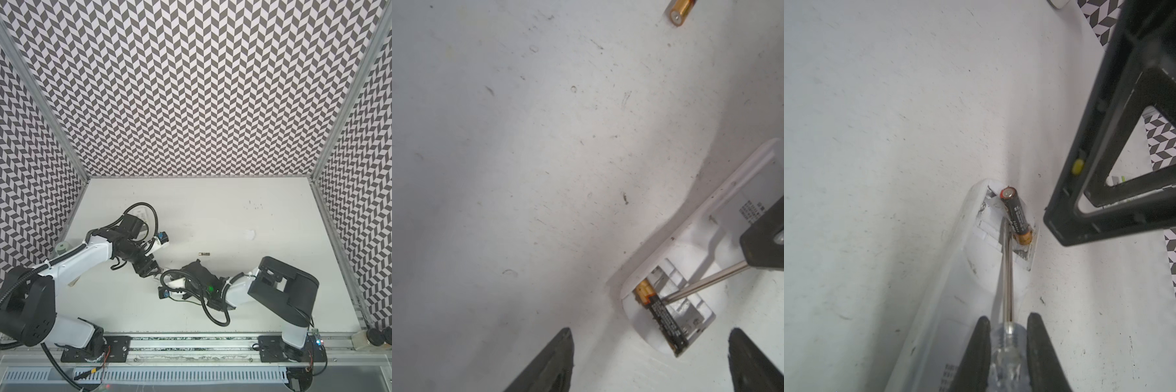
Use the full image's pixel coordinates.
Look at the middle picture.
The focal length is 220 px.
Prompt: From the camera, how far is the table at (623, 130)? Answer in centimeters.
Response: 14.0 cm.

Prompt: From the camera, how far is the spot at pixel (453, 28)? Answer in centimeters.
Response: 15.3 cm.

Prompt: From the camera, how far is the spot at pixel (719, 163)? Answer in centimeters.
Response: 13.2 cm.

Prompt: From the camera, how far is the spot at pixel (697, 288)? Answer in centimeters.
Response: 11.3 cm.

